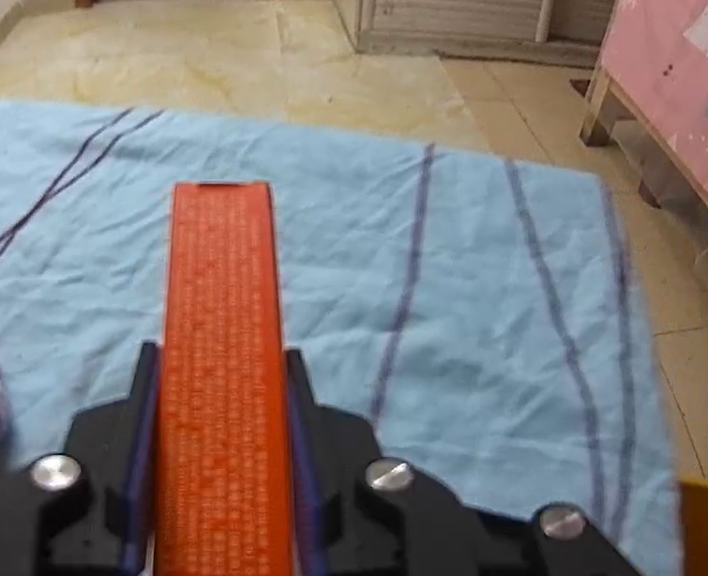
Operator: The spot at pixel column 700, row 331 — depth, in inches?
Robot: Roughly 48.6 in.
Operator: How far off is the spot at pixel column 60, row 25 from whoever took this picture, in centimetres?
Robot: Roughly 202.8 cm.
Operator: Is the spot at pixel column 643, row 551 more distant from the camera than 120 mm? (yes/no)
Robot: Yes.
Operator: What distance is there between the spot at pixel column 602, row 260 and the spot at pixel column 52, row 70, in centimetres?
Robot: Roughly 206.4 cm.
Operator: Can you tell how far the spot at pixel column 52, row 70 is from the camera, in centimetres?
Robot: Roughly 175.8 cm.
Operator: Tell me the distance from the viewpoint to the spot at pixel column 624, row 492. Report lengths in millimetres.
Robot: Roughly 169 mm.
